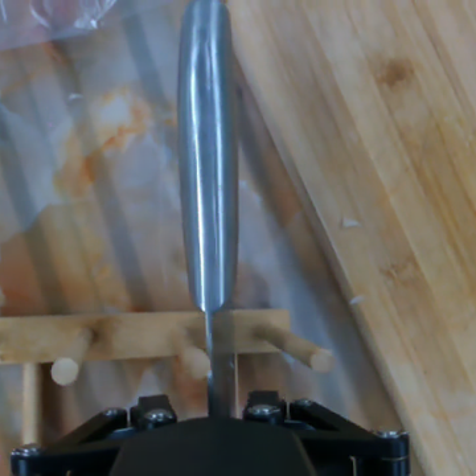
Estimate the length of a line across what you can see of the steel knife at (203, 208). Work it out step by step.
Actual size ≈ 2.0 cm
Edges: (183, 209), (237, 207)
Apparent size = √((237 - 183)² + (209 - 207)²) = 54 px
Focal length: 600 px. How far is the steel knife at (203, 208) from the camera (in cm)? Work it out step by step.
Depth = focal length · actual size / apparent size = 600 · 2.0 / 54 = 22.2 cm
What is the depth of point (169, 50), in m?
0.313
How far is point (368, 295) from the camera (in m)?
0.305
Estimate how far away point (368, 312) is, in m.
0.305
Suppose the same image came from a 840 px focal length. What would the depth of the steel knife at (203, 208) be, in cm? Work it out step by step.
Depth = focal length · actual size / apparent size = 840 · 2.0 / 54 = 31.1 cm
